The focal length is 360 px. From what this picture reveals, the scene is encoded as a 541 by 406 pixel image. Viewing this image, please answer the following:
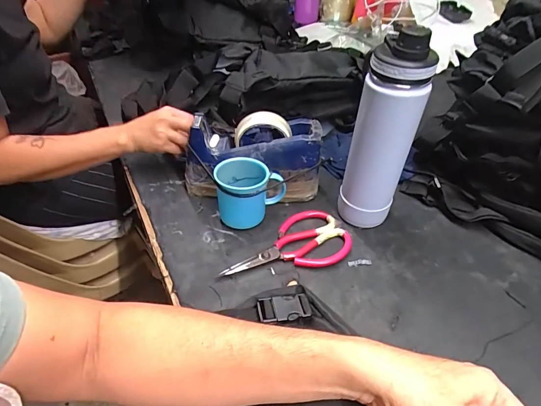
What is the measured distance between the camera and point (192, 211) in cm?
55.3

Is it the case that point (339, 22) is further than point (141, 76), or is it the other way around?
point (339, 22)

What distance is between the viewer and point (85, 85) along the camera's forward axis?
1.034 m

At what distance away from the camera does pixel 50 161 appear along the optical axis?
21.24 inches

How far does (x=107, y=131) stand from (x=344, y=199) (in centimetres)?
38.1

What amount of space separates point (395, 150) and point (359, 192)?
0.259 feet

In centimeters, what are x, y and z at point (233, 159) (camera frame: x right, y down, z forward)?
(-5.5, -6.2, 51.6)

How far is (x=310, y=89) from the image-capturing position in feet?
2.122

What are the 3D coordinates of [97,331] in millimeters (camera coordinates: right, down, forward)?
(-155, 114, 313)

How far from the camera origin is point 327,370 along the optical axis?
0.294 metres

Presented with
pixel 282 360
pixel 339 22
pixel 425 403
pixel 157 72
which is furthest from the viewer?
pixel 339 22

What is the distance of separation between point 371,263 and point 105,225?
0.574 metres

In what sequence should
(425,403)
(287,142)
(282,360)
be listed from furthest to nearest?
(287,142), (282,360), (425,403)

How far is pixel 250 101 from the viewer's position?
2.025 ft

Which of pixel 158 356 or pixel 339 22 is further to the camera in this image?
pixel 339 22

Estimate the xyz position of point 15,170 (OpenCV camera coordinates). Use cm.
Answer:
(-39.0, -4.9, 53.2)

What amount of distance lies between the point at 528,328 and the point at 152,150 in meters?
0.555

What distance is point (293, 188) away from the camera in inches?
21.52

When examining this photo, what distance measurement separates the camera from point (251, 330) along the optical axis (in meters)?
0.318

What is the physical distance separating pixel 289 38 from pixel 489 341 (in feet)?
2.672

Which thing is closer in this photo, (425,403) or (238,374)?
(425,403)

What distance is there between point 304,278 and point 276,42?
66.7 cm

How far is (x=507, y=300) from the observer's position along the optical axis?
0.454 metres
